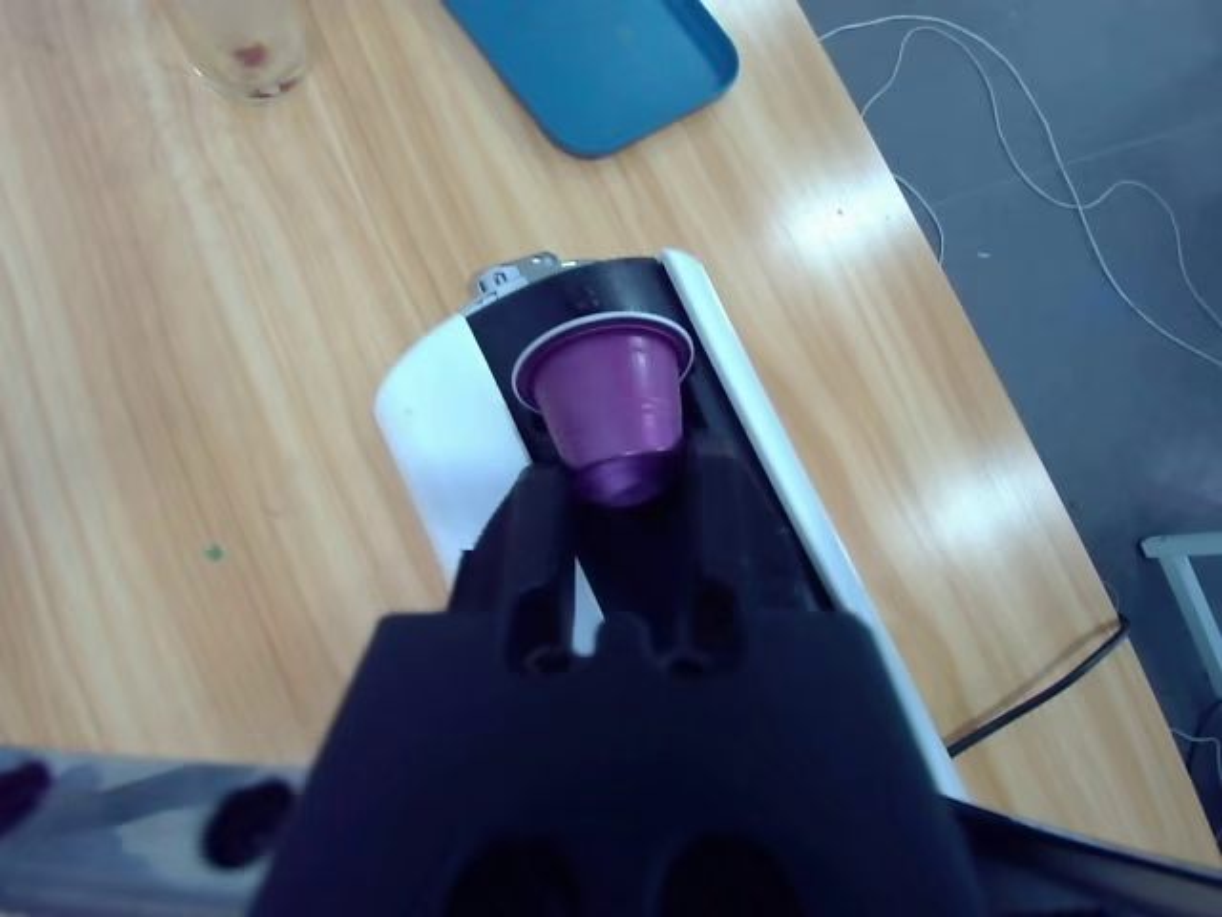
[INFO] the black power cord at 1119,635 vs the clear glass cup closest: the clear glass cup
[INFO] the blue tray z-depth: 15 inches
